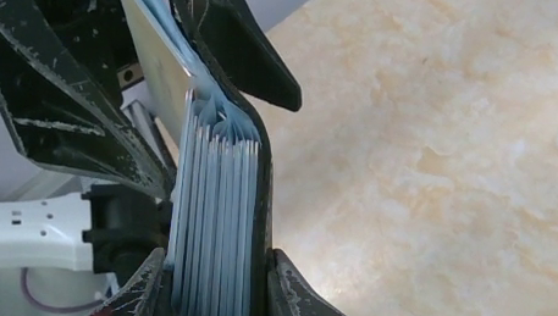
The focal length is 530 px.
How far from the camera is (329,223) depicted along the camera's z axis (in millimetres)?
559

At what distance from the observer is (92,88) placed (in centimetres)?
19.9

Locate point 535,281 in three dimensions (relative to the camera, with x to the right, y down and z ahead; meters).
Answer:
(0.212, 0.103, 0.450)

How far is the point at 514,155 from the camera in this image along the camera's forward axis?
0.514 metres

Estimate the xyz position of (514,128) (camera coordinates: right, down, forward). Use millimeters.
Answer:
(226, -28, 529)

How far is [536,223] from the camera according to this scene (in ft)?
1.553

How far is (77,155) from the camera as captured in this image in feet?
0.748

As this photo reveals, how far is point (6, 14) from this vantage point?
19.0 centimetres

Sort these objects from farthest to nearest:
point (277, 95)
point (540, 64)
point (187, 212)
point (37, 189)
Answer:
point (37, 189) → point (540, 64) → point (277, 95) → point (187, 212)

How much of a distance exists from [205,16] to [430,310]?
13.39 inches

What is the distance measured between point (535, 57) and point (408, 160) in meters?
0.163

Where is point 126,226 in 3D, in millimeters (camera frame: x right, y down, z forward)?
(-145, 65, 488)

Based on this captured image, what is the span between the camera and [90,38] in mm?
246

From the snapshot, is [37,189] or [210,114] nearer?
[210,114]

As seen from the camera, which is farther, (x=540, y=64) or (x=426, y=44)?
(x=426, y=44)

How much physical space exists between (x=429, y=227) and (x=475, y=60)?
0.650 feet

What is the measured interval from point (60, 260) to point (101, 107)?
0.328 meters

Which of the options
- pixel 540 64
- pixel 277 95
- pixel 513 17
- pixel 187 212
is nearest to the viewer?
pixel 187 212

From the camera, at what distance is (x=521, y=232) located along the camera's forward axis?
1.558 ft

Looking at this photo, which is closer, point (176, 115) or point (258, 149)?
point (258, 149)

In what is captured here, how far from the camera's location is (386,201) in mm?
544

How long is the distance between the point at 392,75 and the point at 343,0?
0.516 ft

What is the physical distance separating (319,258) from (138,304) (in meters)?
0.455
